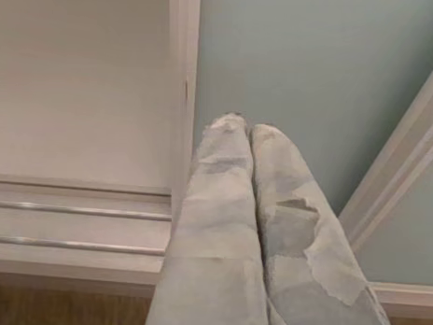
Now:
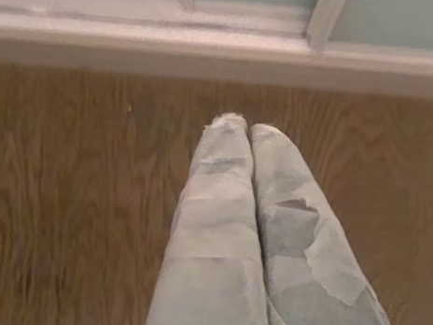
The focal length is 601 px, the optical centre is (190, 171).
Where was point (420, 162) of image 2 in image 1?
out of view
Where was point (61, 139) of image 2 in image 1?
out of view
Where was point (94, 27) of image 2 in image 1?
[82, 258]
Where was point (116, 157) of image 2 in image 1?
out of view
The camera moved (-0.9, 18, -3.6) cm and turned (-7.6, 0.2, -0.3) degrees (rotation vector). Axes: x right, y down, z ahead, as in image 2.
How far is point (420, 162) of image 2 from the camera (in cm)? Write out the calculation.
Same point in image 1: out of view, so can't triangulate
Depth ≈ 75.8 cm
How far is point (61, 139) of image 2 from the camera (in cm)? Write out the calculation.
Same point in image 1: out of view, so can't triangulate
Depth ≈ 74.4 cm
